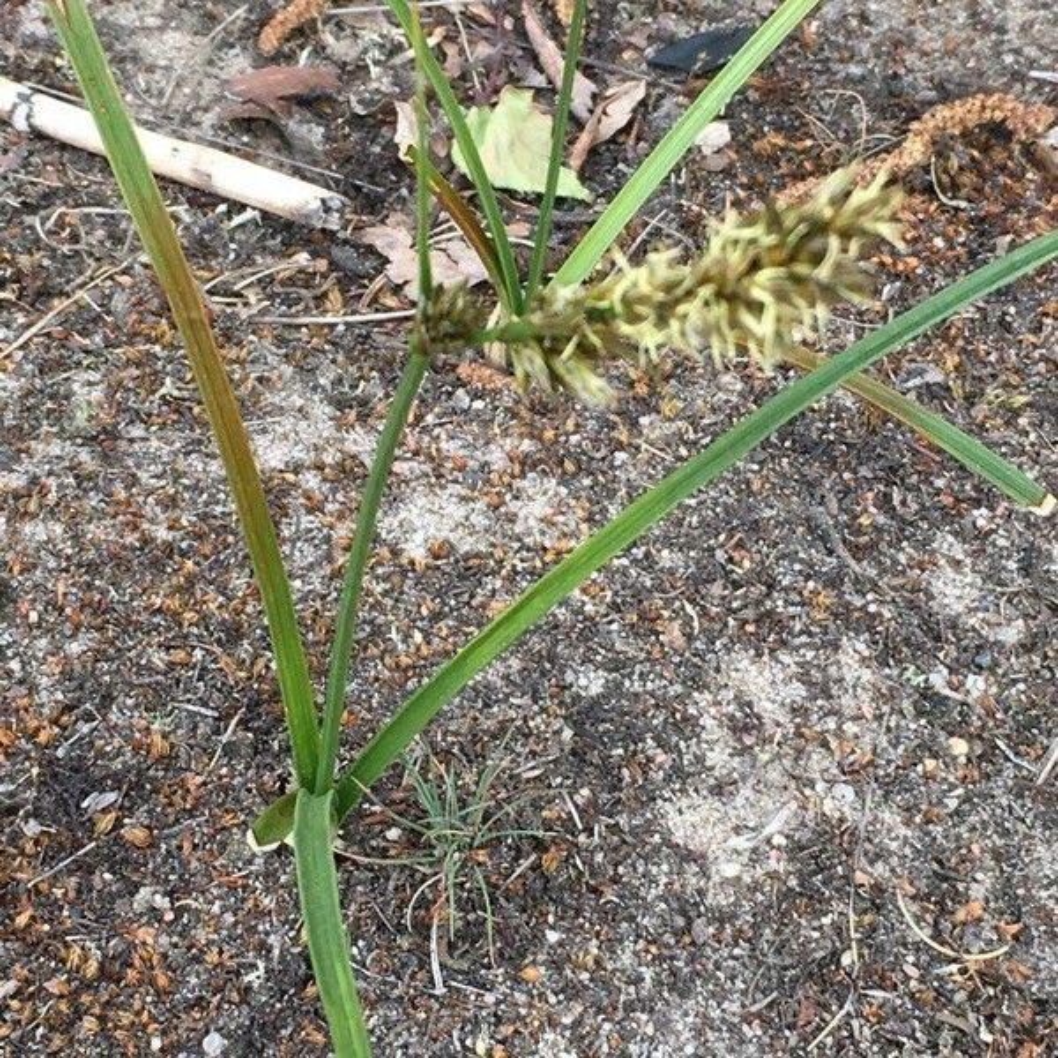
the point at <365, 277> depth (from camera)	21.4 in.
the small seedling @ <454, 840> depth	18.4 in.
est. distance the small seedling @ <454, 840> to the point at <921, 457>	6.5 in.
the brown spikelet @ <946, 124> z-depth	22.4 in.
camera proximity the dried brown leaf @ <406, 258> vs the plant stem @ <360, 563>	The plant stem.
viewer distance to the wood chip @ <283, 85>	22.3 in.
